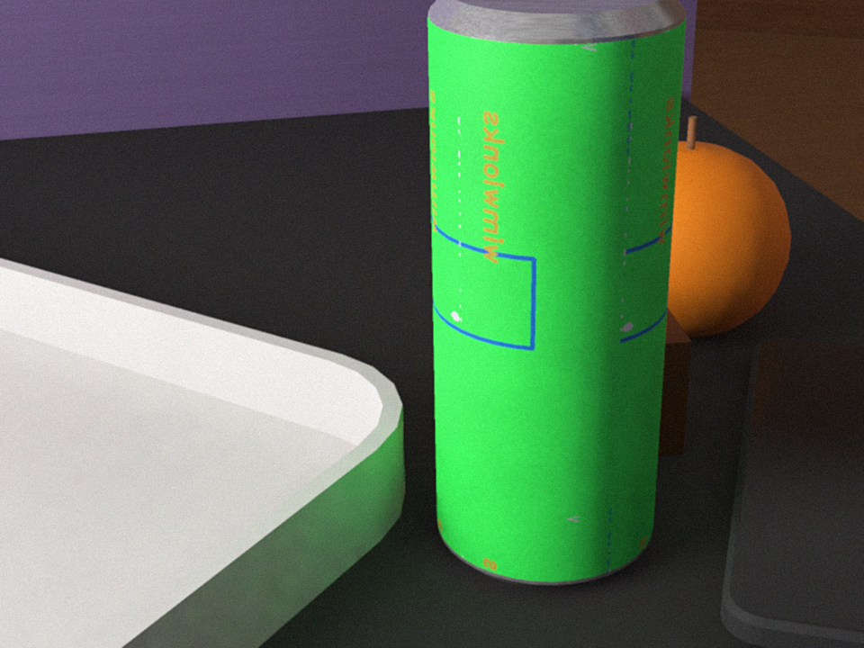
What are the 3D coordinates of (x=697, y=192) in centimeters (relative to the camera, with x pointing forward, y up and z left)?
(39.4, 3.9, -7.9)

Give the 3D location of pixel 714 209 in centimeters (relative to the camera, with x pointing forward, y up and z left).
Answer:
(39.3, 3.4, -8.4)

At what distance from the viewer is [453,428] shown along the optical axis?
0.300 metres

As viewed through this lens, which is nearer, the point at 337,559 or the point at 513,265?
the point at 513,265

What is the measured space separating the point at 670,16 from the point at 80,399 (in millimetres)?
216

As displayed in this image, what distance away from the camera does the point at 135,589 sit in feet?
1.005

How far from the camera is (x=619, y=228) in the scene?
10.59 inches

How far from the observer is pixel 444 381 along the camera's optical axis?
299 mm

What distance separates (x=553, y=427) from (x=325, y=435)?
10.1 cm

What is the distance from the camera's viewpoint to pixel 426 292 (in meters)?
0.465

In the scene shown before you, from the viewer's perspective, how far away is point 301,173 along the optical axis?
58.5 cm

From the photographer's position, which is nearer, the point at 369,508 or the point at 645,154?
the point at 645,154

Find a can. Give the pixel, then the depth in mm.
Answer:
(551,277), 271 mm

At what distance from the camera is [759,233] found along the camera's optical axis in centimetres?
39.6

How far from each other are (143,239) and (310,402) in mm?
174

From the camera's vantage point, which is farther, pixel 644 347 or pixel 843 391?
pixel 843 391

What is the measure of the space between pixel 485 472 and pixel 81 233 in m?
0.280

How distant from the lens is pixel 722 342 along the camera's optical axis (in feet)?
1.394
